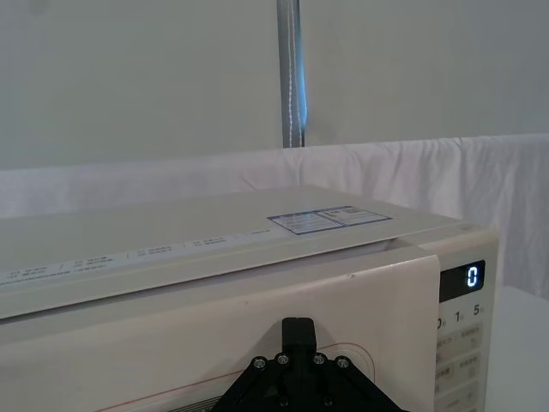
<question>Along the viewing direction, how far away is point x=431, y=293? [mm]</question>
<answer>215 millimeters</answer>
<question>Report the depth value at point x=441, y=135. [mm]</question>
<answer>977 millimeters</answer>
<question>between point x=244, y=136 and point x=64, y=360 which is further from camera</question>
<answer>Point x=244, y=136</answer>
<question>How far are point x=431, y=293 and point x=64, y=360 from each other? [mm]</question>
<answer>202 millimeters</answer>
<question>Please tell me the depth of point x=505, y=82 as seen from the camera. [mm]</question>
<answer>1026 millimeters</answer>
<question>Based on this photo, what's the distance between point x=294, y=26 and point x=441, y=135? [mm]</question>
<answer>528 millimeters</answer>
